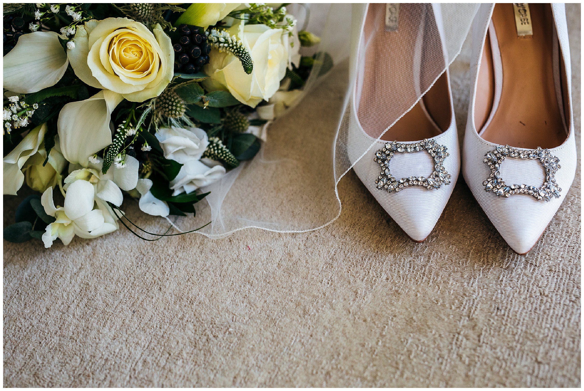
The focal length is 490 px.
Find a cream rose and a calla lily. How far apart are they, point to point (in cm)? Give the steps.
Cream rose: pixel (123, 57), depth: about 31.1 cm
Calla lily: pixel (86, 126), depth: about 32.9 cm
Gap across the image: about 5.1 cm
Depth gap = 32.9 - 31.1 = 1.8 cm
Straight-line distance = sqrt(gap across the image^2 + depth gap^2) = sqrt(5.1^2 + 1.8^2) = 5.4 cm
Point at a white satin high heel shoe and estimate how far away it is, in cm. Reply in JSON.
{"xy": [520, 119], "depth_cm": 39.3}
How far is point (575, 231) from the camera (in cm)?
33.9
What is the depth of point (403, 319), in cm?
31.6
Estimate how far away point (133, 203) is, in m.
0.396
